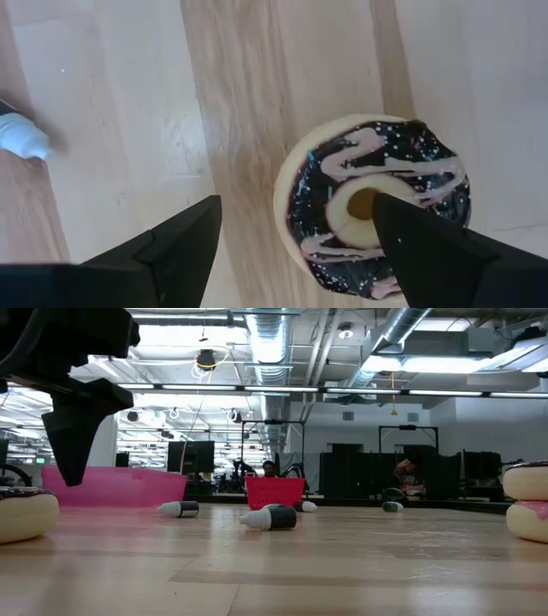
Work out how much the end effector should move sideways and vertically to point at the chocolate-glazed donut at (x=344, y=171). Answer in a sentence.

You'd go 1.7 cm right and 1.2 cm up.

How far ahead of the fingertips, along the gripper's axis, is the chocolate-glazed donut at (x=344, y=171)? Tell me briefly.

0.6 cm or so.

